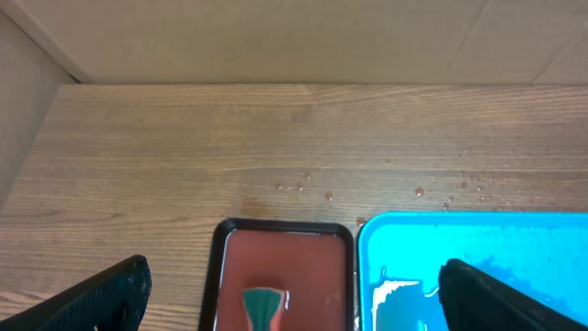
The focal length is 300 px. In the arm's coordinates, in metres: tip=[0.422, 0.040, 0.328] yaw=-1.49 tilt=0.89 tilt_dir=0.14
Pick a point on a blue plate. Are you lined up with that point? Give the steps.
Blue plate: pixel (524, 246)
Where the gripper would land if it went straight down: (310, 296)
Offset right in the image ≈ 0.290 m
Offset up in the image ≈ 0.063 m
Image right, in the arm's axes = (cos(yaw), sin(yaw)) = (cos(-1.49), sin(-1.49)) = (0.081, -0.997)
Image up, in the arm's axes = (-sin(yaw), cos(yaw)) = (0.997, 0.081)
Move = offset right × image right + offset up × image up = 0.290 × (0.081, -0.997) + 0.063 × (0.997, 0.081) = (0.086, -0.284) m
Goal = tip + move = (0.422, 0.040) + (0.086, -0.284) = (0.508, -0.244) m
Length of the move = √(0.086² + (-0.284)²) = 0.297 m
Lined up (within 0.02 m)? 0.297 ≥ 0.02, so no
